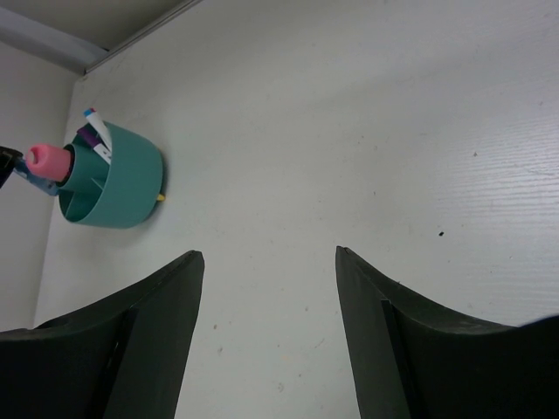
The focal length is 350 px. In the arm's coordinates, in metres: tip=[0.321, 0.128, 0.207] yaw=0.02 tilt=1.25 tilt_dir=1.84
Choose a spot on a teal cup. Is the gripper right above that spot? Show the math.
Teal cup: at (101, 195)
Spot straight below the gripper: (404, 284)
Offset right in the image ≈ -0.324 m
Offset up in the image ≈ 0.119 m
Image right, in the arm's axes = (cos(yaw), sin(yaw)) = (cos(0.02), sin(0.02)) = (1.000, 0.020)
Image up, in the arm's axes = (-sin(yaw), cos(yaw)) = (-0.020, 1.000)
Move = offset right × image right + offset up × image up = -0.324 × (1.000, 0.020) + 0.119 × (-0.020, 1.000) = (-0.326, 0.113) m
New position = tip + move = (0.321, 0.128) + (-0.326, 0.113) = (-0.005, 0.241) m
Distance to move = √((-0.326)² + 0.113²) = 0.345 m
Lined up (within 0.02 m)? 0.345 ≥ 0.02, so no
